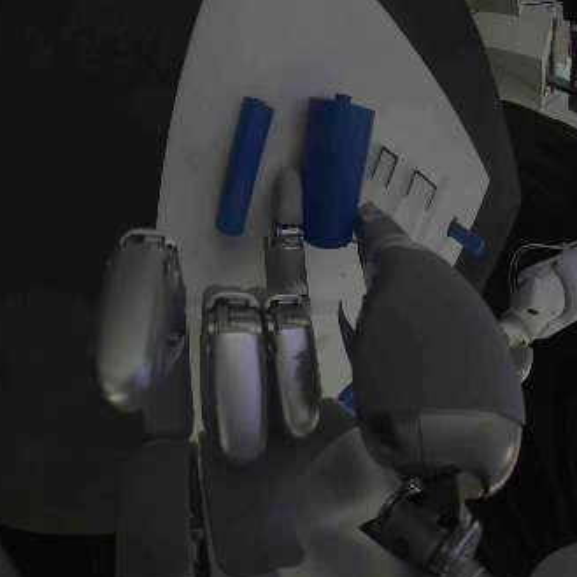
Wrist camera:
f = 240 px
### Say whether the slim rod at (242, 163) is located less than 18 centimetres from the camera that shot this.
yes

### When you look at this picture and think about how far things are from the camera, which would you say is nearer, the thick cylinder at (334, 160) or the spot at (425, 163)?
the thick cylinder at (334, 160)

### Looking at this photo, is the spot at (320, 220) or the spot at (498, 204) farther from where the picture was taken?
the spot at (498, 204)

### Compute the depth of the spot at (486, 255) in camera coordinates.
approx. 41.4 centimetres

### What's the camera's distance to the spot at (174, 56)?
approx. 7.5 centimetres

